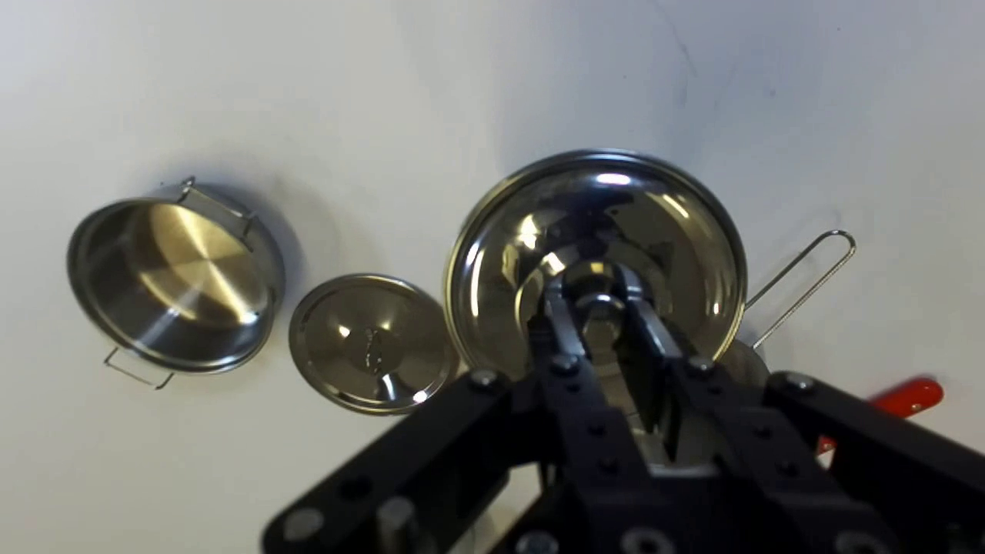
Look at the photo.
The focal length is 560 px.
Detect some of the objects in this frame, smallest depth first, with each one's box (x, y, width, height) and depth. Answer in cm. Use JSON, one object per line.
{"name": "red handled utensil", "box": [817, 377, 127, 78], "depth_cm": 28.7}
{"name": "metal pot", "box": [67, 178, 218, 206], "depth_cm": 31.4}
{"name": "small metal lid", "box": [289, 274, 170, 141], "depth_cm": 32.3}

